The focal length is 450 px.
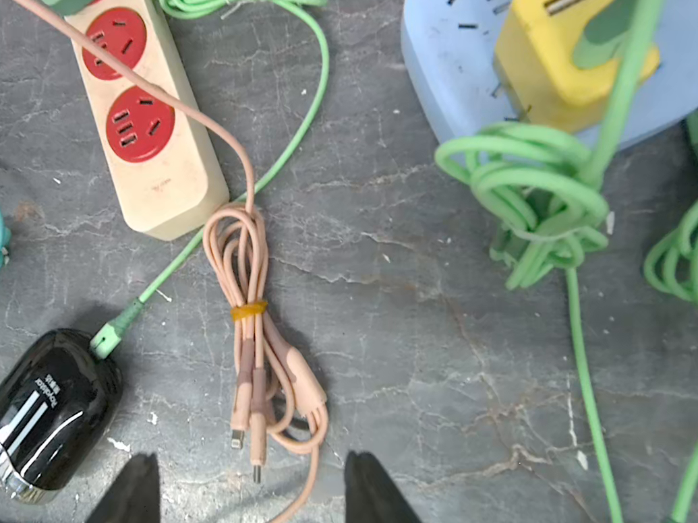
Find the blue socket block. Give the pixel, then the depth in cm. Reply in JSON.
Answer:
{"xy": [452, 46], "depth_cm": 19.3}

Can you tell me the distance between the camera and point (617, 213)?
0.216 meters

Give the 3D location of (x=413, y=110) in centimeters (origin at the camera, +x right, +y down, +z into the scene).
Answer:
(2.9, -6.8, 22.4)

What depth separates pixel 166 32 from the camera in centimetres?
22.0

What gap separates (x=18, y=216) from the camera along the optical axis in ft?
0.765

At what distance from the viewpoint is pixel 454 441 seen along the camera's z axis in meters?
0.214

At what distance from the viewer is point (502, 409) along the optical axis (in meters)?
0.213

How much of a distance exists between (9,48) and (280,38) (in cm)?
18.0

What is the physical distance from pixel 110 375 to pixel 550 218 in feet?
0.636

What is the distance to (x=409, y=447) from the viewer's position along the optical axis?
0.703 feet

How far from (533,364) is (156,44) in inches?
8.55

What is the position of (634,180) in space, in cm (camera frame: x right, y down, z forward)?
(11.4, -3.3, 21.6)

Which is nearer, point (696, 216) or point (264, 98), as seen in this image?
point (696, 216)

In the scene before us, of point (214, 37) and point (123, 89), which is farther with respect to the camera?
point (214, 37)

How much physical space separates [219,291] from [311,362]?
0.056m

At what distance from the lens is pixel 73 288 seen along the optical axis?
0.228 meters

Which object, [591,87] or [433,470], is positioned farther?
[433,470]

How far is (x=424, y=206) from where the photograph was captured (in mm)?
220
